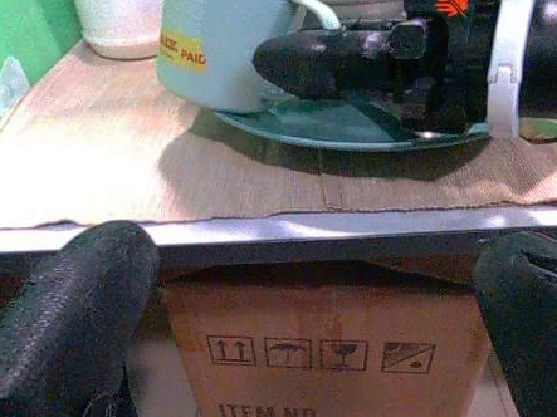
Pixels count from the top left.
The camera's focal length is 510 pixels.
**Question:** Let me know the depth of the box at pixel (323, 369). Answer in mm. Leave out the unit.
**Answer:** 530

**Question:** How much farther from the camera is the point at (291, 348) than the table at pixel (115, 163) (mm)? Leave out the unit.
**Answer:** 198

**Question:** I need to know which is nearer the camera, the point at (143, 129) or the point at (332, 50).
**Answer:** point at (332, 50)

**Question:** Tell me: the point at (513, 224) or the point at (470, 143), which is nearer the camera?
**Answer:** point at (513, 224)

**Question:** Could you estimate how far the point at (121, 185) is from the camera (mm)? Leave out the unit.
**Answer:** 293

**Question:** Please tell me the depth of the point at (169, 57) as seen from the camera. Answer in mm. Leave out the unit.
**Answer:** 265

